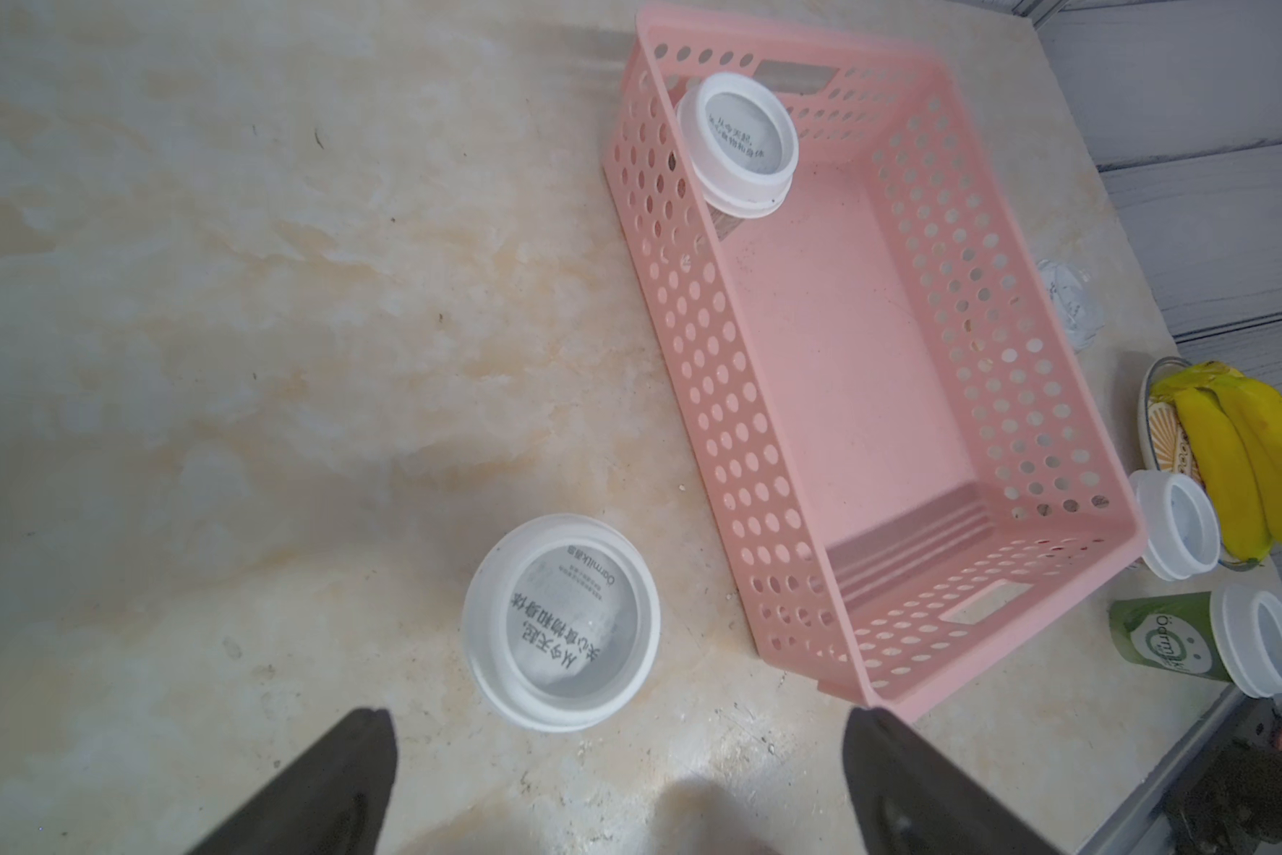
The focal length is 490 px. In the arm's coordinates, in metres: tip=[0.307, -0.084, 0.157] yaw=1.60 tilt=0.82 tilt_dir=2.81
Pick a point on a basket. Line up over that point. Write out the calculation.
Basket: pixel (869, 377)
Going straight down, the gripper lands at: (522, 667)
Offset right in the picture ≈ 0.255 m
Offset up in the picture ≈ 0.162 m
Picture right, in the arm's axes = (cos(yaw), sin(yaw)) = (cos(1.60), sin(1.60)) = (-0.029, 1.000)
Picture up, in the arm's axes = (-sin(yaw), cos(yaw)) = (-1.000, -0.029)
Move = offset right × picture right + offset up × picture up = 0.255 × (-0.029, 1.000) + 0.162 × (-1.000, -0.029) = (-0.169, 0.250) m
Target = tip + move = (0.307, -0.084) + (-0.169, 0.250) = (0.138, 0.166) m
Length of the move = √((-0.169)² + 0.250²) = 0.302 m
Already lined up (within 0.02 m)? 0.302 ≥ 0.02, so no
